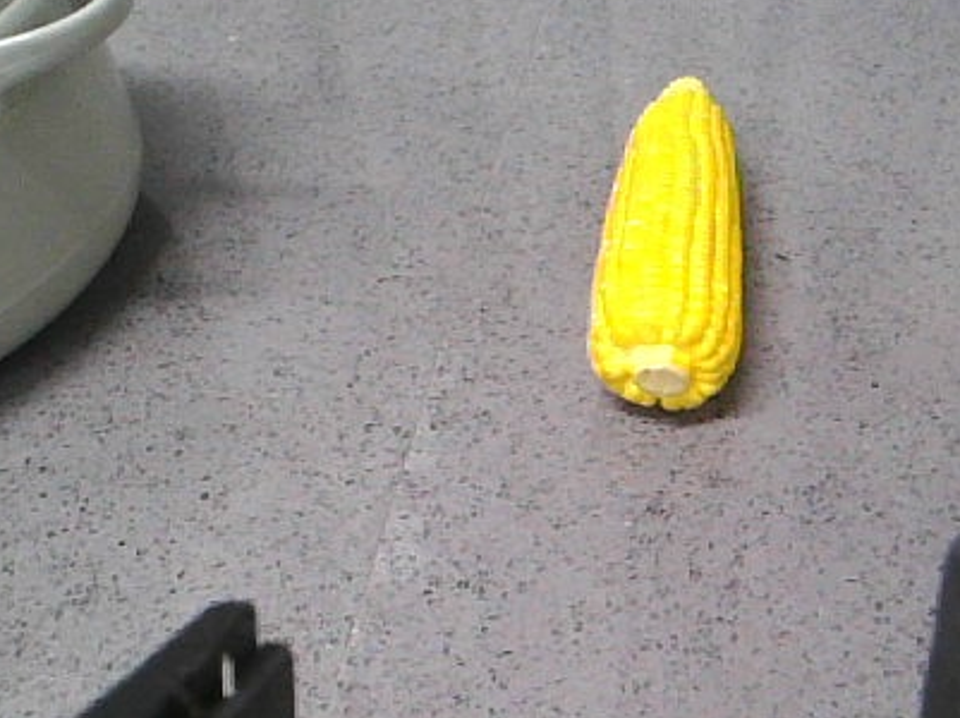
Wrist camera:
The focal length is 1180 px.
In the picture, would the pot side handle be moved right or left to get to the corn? right
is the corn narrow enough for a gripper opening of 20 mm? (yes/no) no
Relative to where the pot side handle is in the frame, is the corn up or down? down
